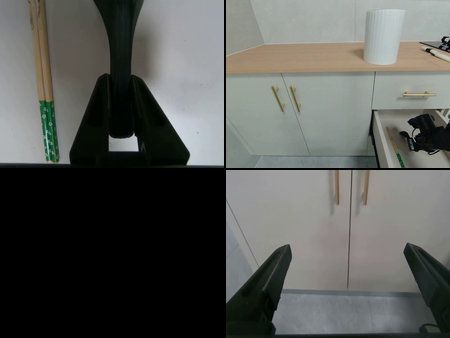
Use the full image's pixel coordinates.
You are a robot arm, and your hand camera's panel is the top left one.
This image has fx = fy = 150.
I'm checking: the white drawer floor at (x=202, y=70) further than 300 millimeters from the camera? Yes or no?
No
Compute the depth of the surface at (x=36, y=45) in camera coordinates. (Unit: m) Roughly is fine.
Estimated at 0.15 meters.
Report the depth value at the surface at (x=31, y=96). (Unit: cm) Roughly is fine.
16 centimeters.
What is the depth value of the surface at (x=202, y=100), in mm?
Close to 161 millimeters.
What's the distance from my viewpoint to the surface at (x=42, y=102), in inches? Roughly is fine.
Maybe 6 inches.
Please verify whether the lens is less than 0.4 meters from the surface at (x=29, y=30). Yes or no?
Yes
